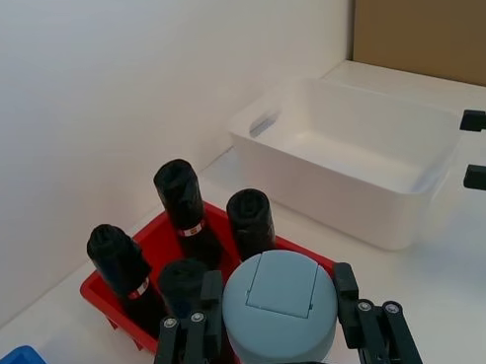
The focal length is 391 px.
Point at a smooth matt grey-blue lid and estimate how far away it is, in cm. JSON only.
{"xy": [280, 303], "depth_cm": 16.8}
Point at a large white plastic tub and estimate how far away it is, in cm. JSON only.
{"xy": [320, 184], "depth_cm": 50.1}
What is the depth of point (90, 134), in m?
0.495
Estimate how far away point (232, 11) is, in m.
0.633
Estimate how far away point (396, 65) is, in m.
0.939
